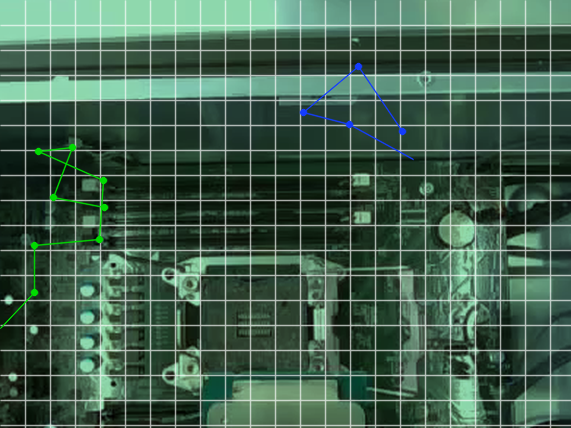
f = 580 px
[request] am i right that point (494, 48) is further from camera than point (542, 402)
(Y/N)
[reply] N
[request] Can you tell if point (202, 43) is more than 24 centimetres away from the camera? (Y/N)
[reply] N
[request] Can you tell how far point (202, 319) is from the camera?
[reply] approximately 31.8 centimetres
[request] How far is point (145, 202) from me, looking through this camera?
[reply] approximately 32.5 centimetres
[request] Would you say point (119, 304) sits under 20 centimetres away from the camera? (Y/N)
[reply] N
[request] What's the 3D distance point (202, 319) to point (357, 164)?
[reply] approximately 12.2 centimetres
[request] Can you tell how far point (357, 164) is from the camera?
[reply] approximately 33.1 centimetres
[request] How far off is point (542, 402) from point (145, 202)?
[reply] approximately 25.4 centimetres
